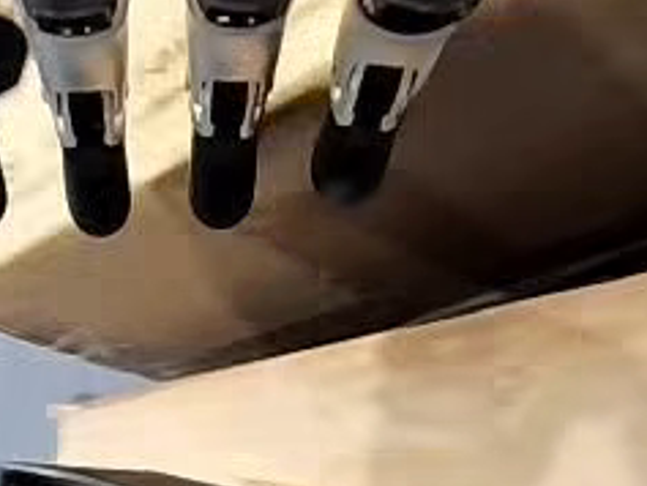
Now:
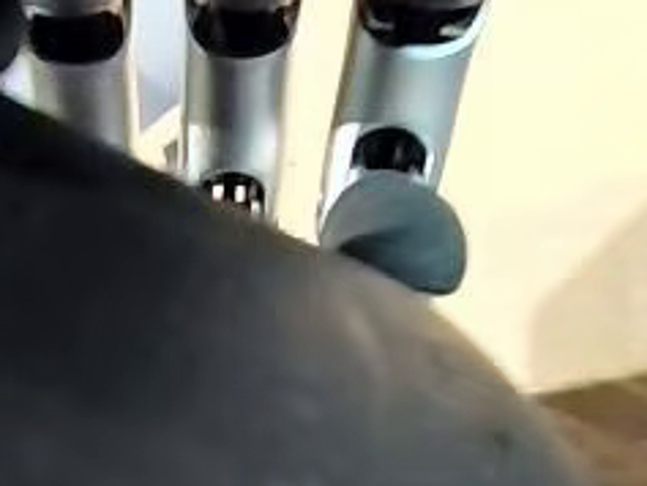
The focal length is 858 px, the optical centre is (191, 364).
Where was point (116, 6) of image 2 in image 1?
on the gripper
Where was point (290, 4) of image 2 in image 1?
on the gripper
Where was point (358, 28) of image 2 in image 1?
on the gripper
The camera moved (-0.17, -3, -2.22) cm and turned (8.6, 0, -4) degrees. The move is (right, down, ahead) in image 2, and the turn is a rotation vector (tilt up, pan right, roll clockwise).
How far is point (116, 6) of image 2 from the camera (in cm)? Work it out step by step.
Match in image 1: it moves with the camera, so can't triangulate
Estimated depth ≈ 12.3 cm
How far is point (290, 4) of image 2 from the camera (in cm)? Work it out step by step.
Match in image 1: it moves with the camera, so can't triangulate
Estimated depth ≈ 12.0 cm
